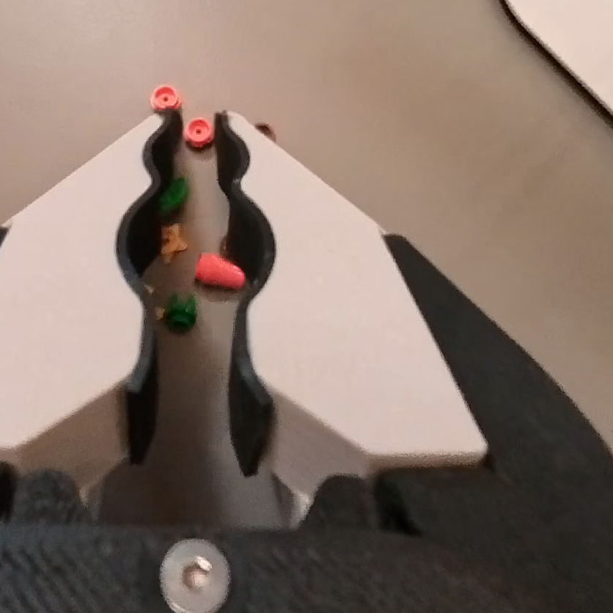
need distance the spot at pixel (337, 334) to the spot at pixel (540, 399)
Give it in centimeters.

It comes to 2.4 centimeters.

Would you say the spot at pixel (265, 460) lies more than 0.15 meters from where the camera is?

no

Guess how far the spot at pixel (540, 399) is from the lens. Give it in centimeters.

Estimated at 8.0 centimeters.

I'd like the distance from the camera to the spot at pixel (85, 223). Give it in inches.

Estimated at 3.5 inches.

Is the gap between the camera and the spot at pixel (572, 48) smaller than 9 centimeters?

no

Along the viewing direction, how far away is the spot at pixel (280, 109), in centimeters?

It's 15.1 centimeters away.

